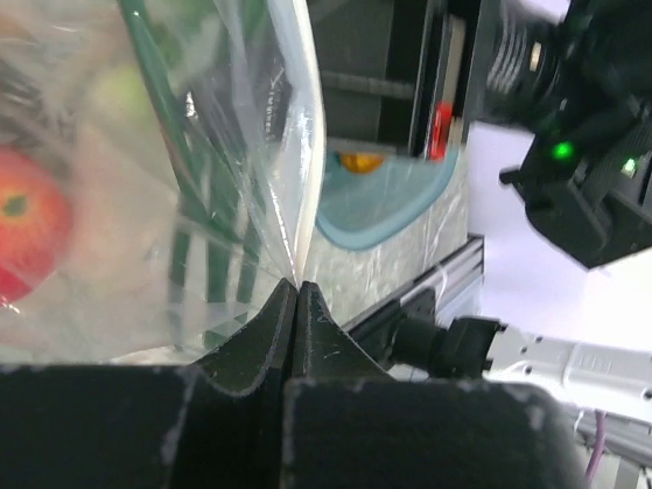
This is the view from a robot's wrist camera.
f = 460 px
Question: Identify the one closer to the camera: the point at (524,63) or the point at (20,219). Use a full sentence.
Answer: For the point at (524,63) versus the point at (20,219), closer to the camera is the point at (524,63).

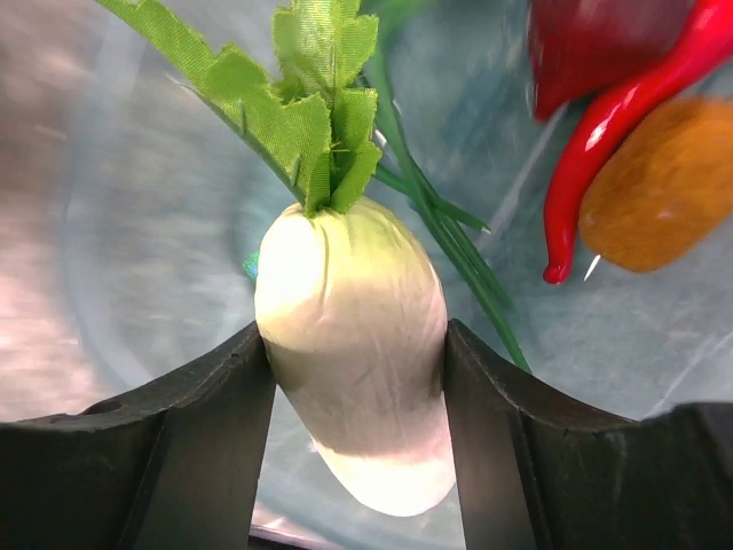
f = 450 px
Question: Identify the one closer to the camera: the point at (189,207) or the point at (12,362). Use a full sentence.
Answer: For the point at (189,207) versus the point at (12,362), closer to the camera is the point at (189,207).

